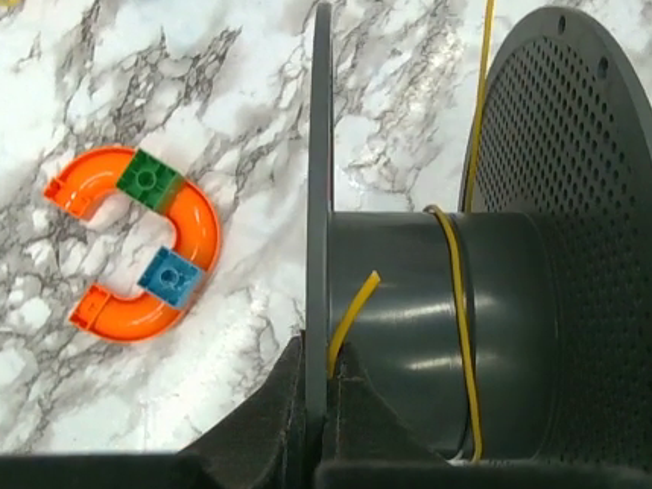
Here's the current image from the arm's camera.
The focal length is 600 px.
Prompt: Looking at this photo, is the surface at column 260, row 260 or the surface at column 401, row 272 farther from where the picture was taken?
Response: the surface at column 260, row 260

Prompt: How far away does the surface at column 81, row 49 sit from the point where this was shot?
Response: 18 inches

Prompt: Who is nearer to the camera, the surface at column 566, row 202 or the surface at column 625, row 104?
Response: the surface at column 625, row 104

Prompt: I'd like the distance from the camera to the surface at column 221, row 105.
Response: 18 inches

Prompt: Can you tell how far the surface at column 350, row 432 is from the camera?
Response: 3 inches

